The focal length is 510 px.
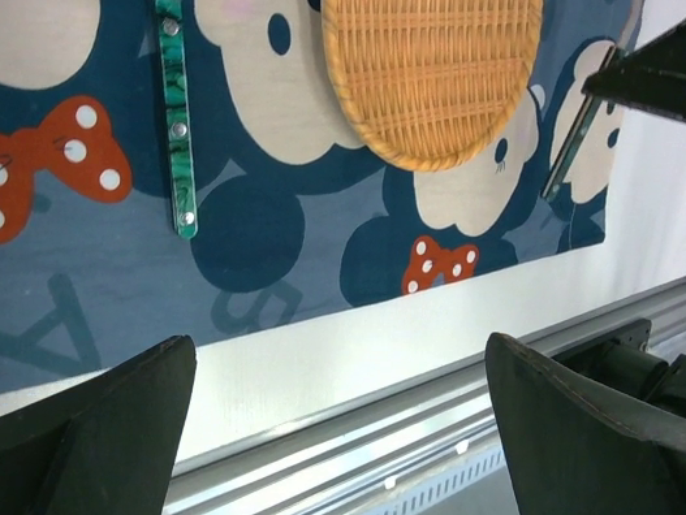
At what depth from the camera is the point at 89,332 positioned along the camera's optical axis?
0.859 ft

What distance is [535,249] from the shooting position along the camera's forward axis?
468 millimetres

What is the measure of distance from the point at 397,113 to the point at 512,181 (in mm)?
149

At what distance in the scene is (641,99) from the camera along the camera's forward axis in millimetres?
343

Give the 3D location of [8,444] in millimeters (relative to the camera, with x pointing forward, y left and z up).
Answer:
(69, 47, -26)

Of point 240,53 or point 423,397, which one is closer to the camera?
point 240,53

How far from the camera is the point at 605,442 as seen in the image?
80 mm

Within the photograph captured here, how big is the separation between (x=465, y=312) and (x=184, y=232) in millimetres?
261

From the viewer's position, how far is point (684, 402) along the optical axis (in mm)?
491

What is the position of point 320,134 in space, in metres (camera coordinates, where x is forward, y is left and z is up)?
(0.307, 0.013, 0.073)

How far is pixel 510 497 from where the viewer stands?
0.585 m

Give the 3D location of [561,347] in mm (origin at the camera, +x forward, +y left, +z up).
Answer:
(551, -238, -99)

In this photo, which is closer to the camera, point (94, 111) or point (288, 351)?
point (94, 111)

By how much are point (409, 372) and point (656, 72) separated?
276 mm

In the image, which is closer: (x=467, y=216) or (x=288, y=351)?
(x=288, y=351)

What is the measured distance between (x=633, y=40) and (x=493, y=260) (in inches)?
9.30

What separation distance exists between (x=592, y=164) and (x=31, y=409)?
0.502 metres

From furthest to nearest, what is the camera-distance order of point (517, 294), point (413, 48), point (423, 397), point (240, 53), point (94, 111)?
1. point (517, 294)
2. point (423, 397)
3. point (413, 48)
4. point (240, 53)
5. point (94, 111)

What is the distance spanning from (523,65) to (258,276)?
0.238 metres

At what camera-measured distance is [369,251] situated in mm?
355

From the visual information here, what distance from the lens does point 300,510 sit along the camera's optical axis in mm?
391

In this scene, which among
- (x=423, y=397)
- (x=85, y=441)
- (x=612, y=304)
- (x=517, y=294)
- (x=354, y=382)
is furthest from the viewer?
(x=612, y=304)

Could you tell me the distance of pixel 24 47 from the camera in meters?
0.214
